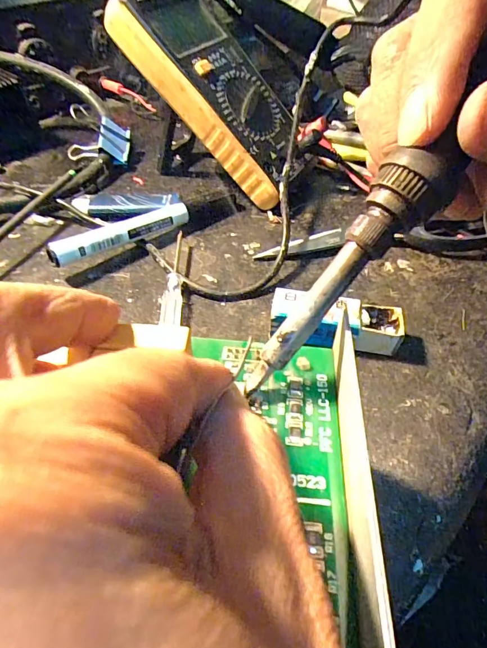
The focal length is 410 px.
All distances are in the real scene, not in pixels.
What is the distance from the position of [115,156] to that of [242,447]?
0.343m

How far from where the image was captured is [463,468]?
0.597 ft

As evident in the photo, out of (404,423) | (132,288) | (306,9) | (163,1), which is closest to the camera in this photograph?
(404,423)

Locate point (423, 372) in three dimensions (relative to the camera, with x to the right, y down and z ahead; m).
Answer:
(0.093, 0.025, 0.211)

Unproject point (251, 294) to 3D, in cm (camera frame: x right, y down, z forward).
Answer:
(0.5, -1.8, 24.8)

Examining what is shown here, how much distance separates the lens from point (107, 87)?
471 millimetres

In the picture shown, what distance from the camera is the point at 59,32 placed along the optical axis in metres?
0.417

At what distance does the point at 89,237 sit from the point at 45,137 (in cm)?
23.7

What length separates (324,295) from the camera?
0.118 metres

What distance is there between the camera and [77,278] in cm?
26.1

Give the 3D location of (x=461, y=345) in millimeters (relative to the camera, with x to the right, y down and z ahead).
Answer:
(120, 12, 224)

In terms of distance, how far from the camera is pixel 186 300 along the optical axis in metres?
0.246

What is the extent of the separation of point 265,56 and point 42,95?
242mm

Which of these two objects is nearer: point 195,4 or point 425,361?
point 425,361

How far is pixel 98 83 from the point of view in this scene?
1.542ft

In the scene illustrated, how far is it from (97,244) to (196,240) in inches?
2.70

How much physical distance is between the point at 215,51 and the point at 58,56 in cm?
22.9

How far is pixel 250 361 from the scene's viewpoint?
0.449 feet

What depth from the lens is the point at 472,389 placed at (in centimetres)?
20.5

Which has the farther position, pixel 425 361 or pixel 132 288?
pixel 132 288

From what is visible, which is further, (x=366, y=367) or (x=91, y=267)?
(x=91, y=267)

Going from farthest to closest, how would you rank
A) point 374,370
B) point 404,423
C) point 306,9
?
point 306,9 → point 374,370 → point 404,423

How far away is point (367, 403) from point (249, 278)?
0.109m
